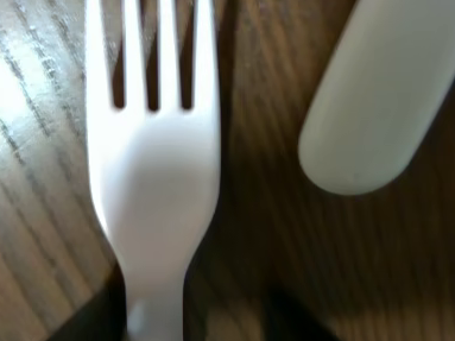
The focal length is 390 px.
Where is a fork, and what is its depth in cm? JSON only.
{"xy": [153, 149], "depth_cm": 7.3}
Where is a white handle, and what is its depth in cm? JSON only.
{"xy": [153, 307], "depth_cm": 8.6}
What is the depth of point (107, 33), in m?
0.069
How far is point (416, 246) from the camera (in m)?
0.090
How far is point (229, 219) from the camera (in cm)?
8.6
